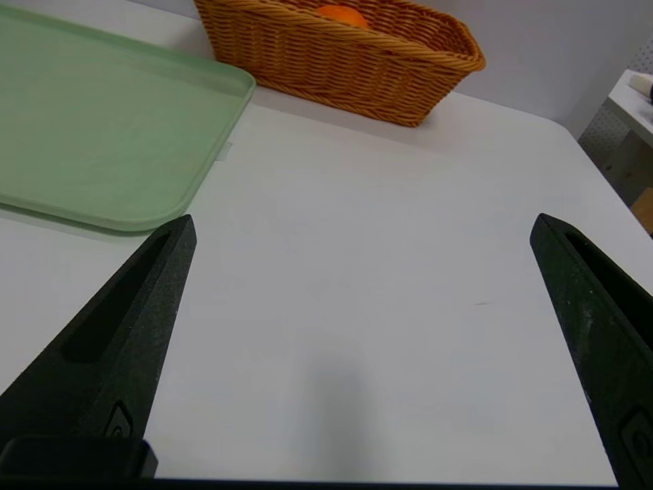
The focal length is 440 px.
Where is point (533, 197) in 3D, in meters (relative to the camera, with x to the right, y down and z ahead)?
(0.197, -0.045, 0.420)

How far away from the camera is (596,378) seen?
8.8 cm

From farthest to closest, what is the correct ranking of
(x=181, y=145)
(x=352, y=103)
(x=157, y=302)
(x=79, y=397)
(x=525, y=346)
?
1. (x=352, y=103)
2. (x=181, y=145)
3. (x=525, y=346)
4. (x=157, y=302)
5. (x=79, y=397)

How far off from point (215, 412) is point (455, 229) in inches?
9.20

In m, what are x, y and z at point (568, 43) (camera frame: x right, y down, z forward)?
(0.307, -0.255, 0.559)

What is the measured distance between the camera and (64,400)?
0.212 feet

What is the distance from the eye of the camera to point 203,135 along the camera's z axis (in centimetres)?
35.8

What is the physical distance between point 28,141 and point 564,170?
1.664 feet

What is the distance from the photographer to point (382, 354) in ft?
0.779

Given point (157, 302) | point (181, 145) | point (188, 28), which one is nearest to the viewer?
point (157, 302)

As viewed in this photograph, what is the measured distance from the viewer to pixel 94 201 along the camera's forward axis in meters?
0.270

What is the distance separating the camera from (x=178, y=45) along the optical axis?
1.632ft

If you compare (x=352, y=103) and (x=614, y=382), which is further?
(x=352, y=103)

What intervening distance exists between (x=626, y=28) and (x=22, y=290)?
0.681 meters

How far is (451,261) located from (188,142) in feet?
0.720

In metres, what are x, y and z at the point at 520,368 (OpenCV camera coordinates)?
(0.112, 0.071, 0.254)

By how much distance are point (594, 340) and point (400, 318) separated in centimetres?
17.4

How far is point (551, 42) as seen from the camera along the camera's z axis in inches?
22.03

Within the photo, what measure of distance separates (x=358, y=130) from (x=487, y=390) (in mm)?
285

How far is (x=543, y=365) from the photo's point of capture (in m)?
0.259

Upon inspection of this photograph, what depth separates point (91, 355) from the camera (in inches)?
3.03

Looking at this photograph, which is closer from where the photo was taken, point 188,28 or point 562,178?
point 562,178

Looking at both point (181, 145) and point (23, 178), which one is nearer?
point (23, 178)
